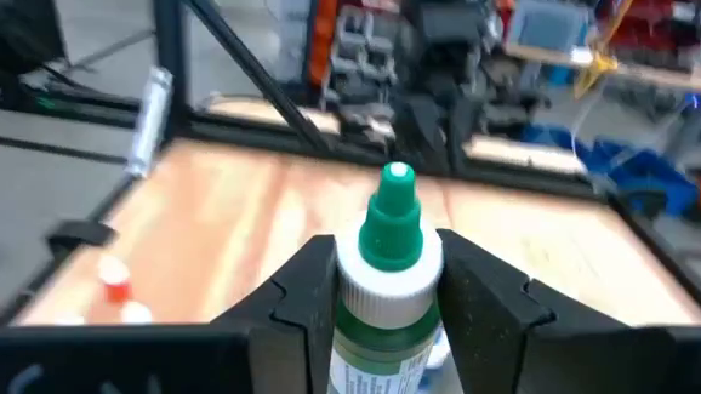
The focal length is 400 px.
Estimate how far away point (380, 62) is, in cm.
217.9
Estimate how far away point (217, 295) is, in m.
0.381
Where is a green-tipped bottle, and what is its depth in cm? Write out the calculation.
Location: (389, 249)
Endpoints: (341, 276), (437, 281)
Span in pixels = sqrt((437 - 341)^2 + (281 - 276)^2) = 96 px
Real span ≈ 2.2 cm
Depth = focal length * real span / span in pixels = 400 * 2.2 / 96 = 9.2 cm
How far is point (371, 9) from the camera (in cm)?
207.9
